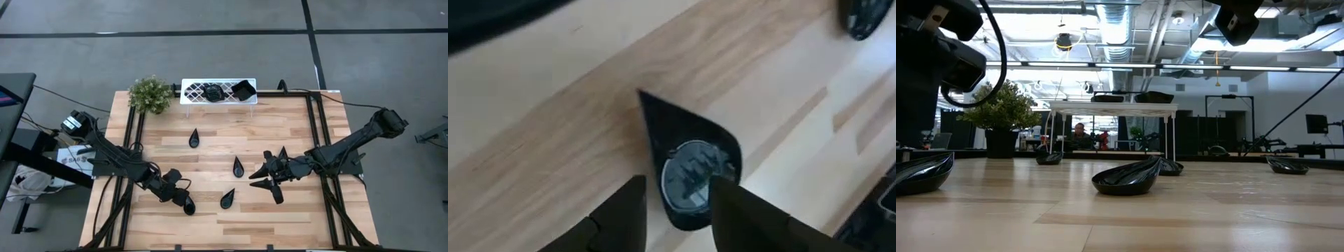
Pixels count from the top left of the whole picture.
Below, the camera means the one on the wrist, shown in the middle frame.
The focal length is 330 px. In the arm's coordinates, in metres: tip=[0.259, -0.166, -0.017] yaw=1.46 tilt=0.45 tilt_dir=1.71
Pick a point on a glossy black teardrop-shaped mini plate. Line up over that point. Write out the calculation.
Glossy black teardrop-shaped mini plate: at (690, 169)
Spot straight below the gripper: (630, 155)
Gap right in the image ~ 0.027 m
Gap up in the image ~ -0.008 m
Image right, in the arm's axes = (cos(yaw), sin(yaw)) = (cos(1.46), sin(1.46)) = (0.111, 0.994)
Image up, in the arm's axes = (-sin(yaw), cos(yaw)) = (-0.994, 0.111)
Move = gap right * image right + gap up * image up = 0.027 * (0.111, 0.994) + (-0.008) * (-0.994, 0.111) = (0.011, 0.026) m
New position = tip + move = (0.259, -0.166) + (0.011, 0.026) = (0.270, -0.140) m
Distance to move = sqrt(0.011**2 + 0.026**2) = 0.028 m
Lined up before the move (within 0.02 m)? 0.028 >= 0.02, so no
